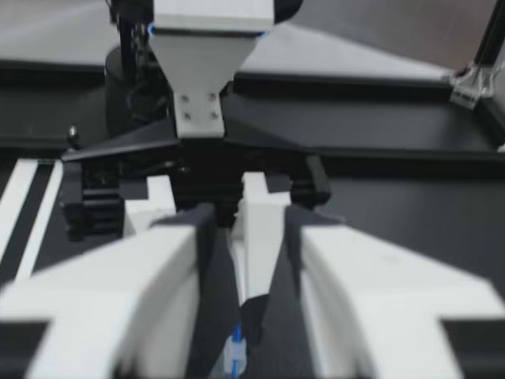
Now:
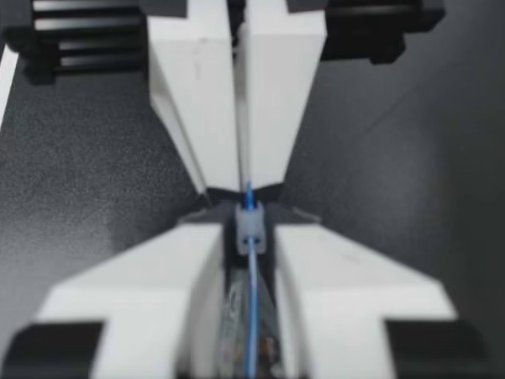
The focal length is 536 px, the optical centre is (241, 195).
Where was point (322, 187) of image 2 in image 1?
[282, 340]
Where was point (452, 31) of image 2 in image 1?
[378, 220]
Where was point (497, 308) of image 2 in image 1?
out of view
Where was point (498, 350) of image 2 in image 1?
out of view
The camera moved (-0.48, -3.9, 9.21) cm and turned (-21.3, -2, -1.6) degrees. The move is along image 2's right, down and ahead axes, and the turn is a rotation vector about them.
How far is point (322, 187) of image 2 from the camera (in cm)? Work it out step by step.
In image 1: (282, 340)
Lens distortion: small
Without the rotation = (282, 340) rotated by (21.3, 2, 1.6) degrees = (298, 139)
Parallax in y = 139 - 187 = -48 px
Pixels from centre = 139 - 195 = -56 px
Depth = (focal length * move down - pixels from centre * move ahead) / parallax = (536 * (-3.9) - (-56) * 9.21) / (-48) = (-2090.4 - (-515.76)) / (-48) = -1574.64 / (-48) = 32.8 cm
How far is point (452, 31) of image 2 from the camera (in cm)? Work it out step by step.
In image 1: (378, 220)
Lens distortion: small
Without the rotation = (378, 220) rotated by (21.3, 2, 1.6) degrees = (408, 18)
Parallax in x = 408 - 452 = -44 px
Pixels from centre = 408 - 241 = 167 px
Depth = (focal length * move right - pixels from centre * move ahead) / parallax = (536 * (-0.48) - 167 * 9.21) / (-44) = (-257.28 - 1538.07) / (-44) = -1795.35 / (-44) = 40.8 cm
